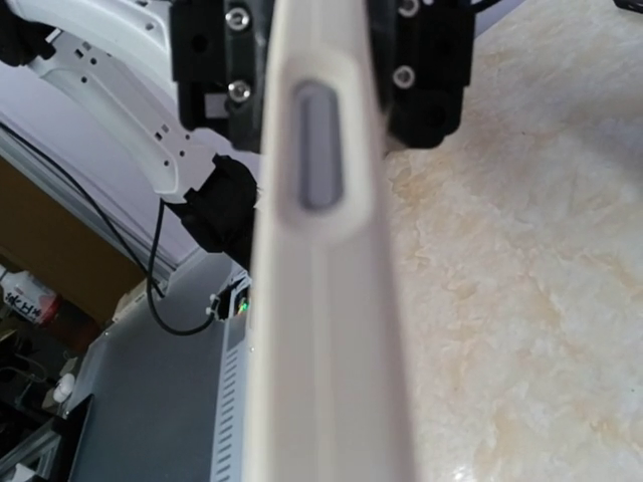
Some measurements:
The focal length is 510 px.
which farther point (481, 257) or the side button at (317, 161): Point (481, 257)
additional distance point (98, 272) beyond point (613, 72): 41.1 inches
camera-to-point (47, 455) distance: 28.2 inches
point (581, 76) z-depth: 17.0 inches
